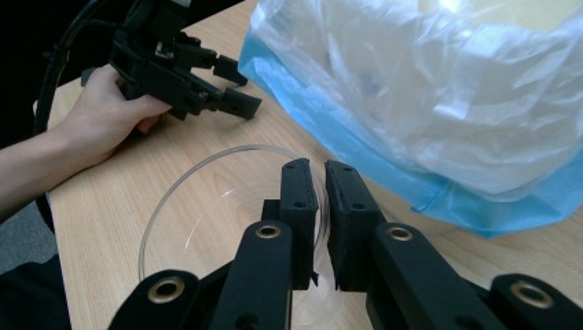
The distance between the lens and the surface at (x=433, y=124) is 108 millimetres.
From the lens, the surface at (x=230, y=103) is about 285 millimetres away.
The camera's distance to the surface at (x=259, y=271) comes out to 59 millimetres.
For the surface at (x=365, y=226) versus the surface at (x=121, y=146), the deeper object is the surface at (x=121, y=146).
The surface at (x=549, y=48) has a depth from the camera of 85 millimetres.
